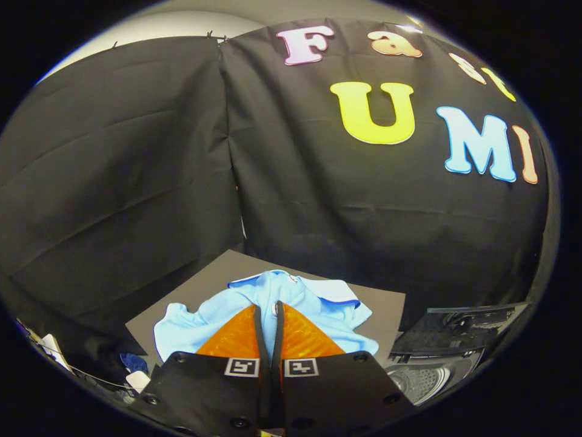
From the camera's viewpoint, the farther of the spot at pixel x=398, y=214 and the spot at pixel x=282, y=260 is the spot at pixel x=282, y=260.
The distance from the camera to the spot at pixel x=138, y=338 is 17.8cm.
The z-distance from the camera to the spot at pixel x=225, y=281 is 32.9cm.
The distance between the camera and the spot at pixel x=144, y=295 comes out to 60.6cm.
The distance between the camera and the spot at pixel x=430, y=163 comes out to 59.7cm.
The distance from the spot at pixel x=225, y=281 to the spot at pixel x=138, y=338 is 20.5cm.
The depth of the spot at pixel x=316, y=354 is 7.2cm.
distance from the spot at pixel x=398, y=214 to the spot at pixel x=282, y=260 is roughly 64.6cm
